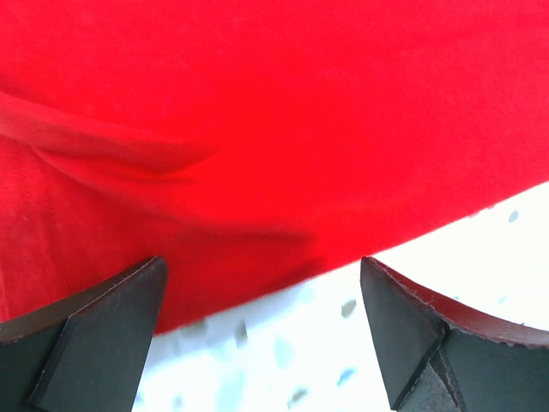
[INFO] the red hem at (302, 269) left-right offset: Right 2.0 centimetres.
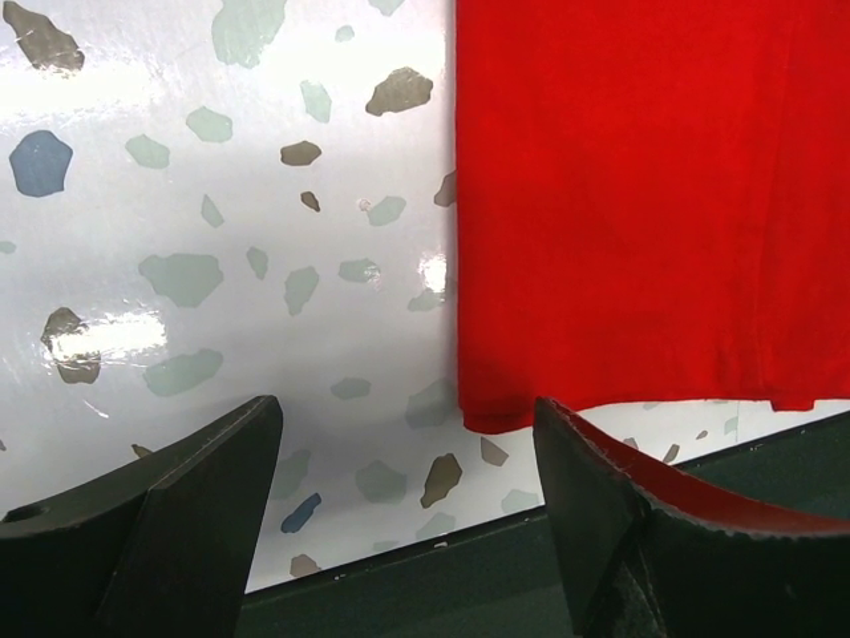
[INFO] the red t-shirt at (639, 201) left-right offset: Right 7.4 centimetres.
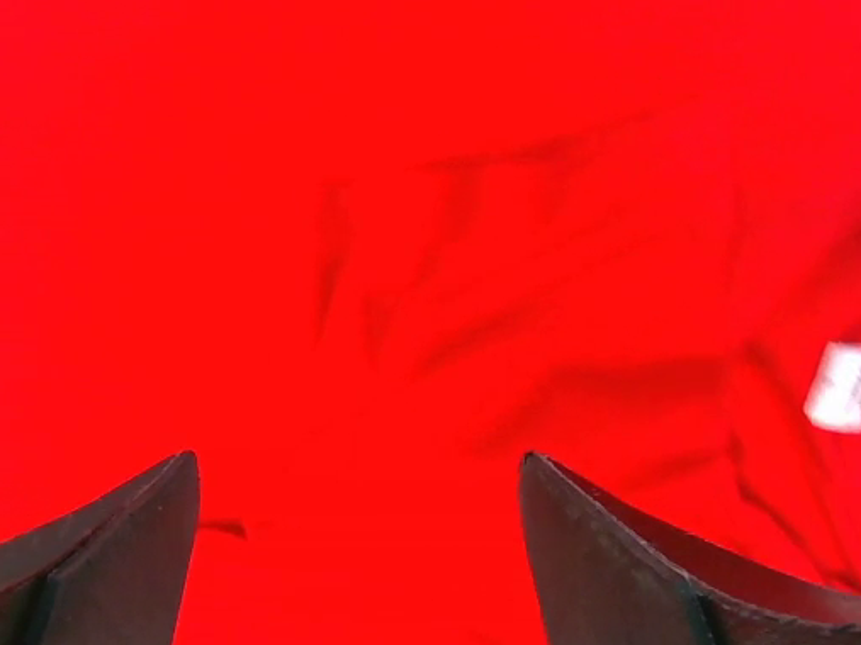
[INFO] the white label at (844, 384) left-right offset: Right 16.6 centimetres.
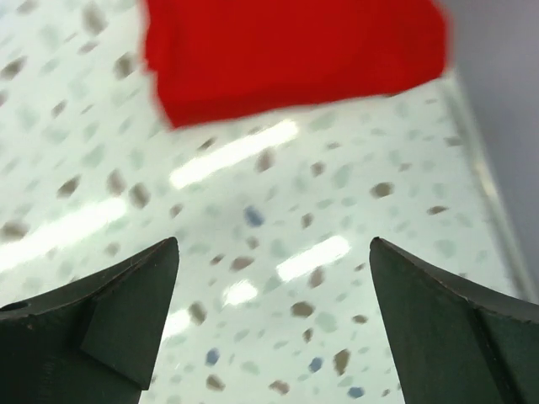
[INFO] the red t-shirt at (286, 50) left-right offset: Right 1.0 centimetres.
